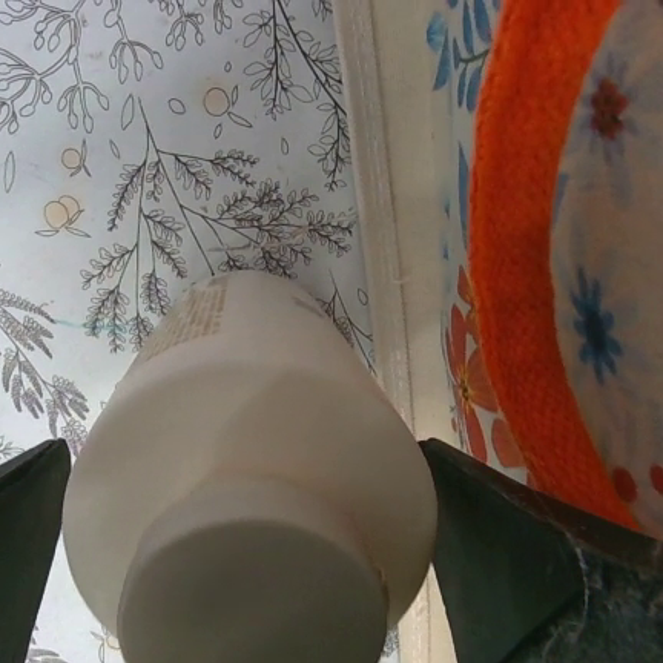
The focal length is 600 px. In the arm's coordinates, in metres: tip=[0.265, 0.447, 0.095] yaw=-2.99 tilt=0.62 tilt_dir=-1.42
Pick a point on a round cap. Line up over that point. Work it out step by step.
Round cap: pixel (247, 508)
Spot straight below the gripper: (242, 450)
Gap right in the picture ≈ 0.002 m
Gap up in the picture ≈ 0.018 m, after correcting for the viewing angle (in raw pixels, the point is below the landing spot)
Picture right, in the arm's axes = (cos(yaw), sin(yaw)) = (cos(-2.99), sin(-2.99)) = (-0.989, -0.151)
Picture up, in the arm's axes = (-sin(yaw), cos(yaw)) = (0.151, -0.989)
Move = gap right × picture right + gap up × picture up = 0.002 × (-0.989, -0.151) + 0.018 × (0.151, -0.989) = (0.001, -0.018) m
Target = tip + move = (0.265, 0.447) + (0.001, -0.018) = (0.266, 0.429) m
Length of the move = √(0.001² + (-0.018)²) = 0.018 m
Lined up to begin with (within 0.02 m)? 0.018 < 0.02, so yes
